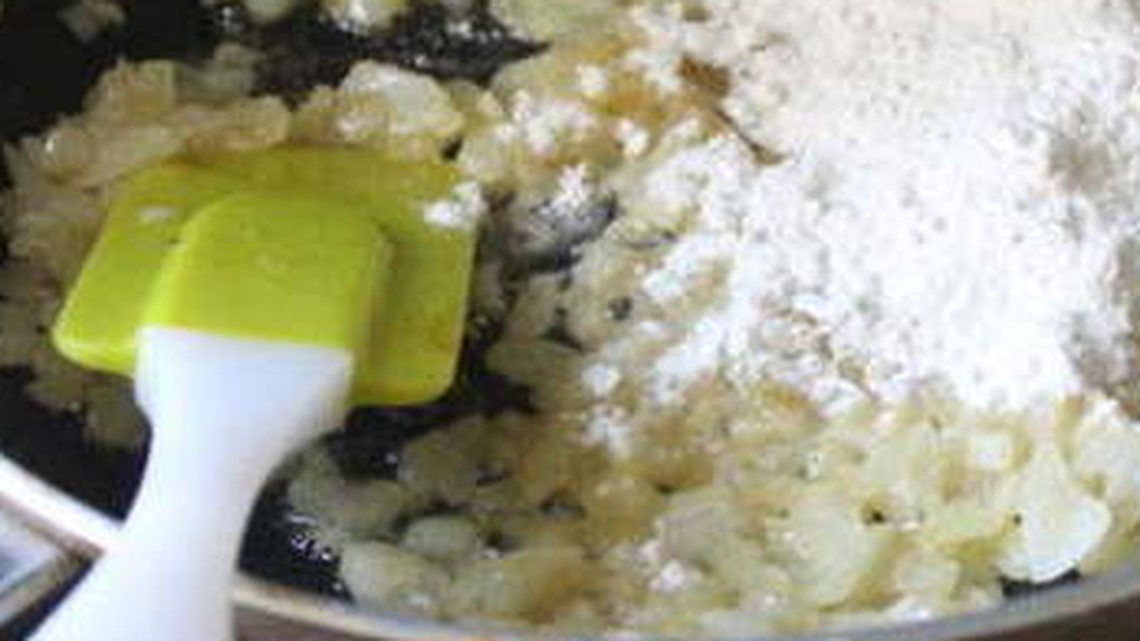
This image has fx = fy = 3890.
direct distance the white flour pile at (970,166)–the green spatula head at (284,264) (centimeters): 11.0
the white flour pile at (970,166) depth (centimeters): 59.4
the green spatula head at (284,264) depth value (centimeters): 54.7
